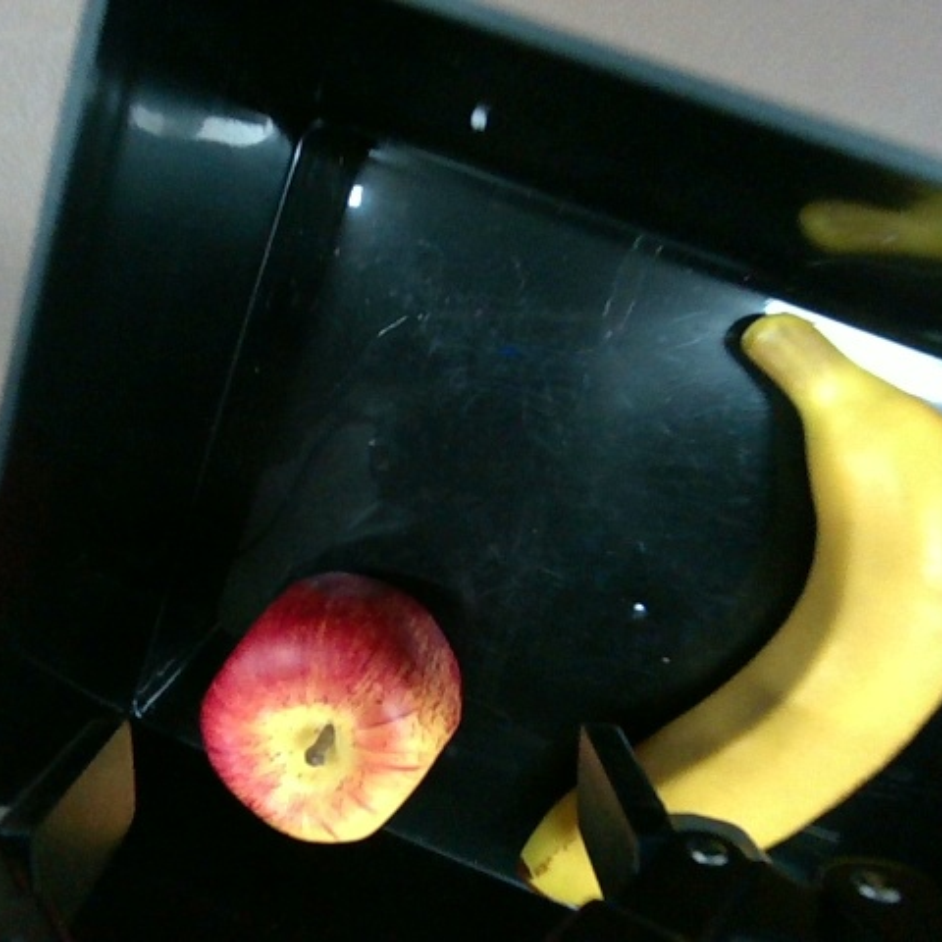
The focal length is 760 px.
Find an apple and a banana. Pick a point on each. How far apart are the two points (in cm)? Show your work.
Apple: at (332, 705), depth ≈ 19.5 cm
Banana: at (864, 658), depth ≈ 19.4 cm
Gap across the image ≈ 13.7 cm
Depth gap = 19.5 − 19.4 = 0.1 cm
Total distance = √(gap across the image² + depth gap²) = √(13.7² + 0.1²) = 13.7 cm
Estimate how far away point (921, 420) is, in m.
0.19
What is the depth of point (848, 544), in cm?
20.0
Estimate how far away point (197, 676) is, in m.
0.27
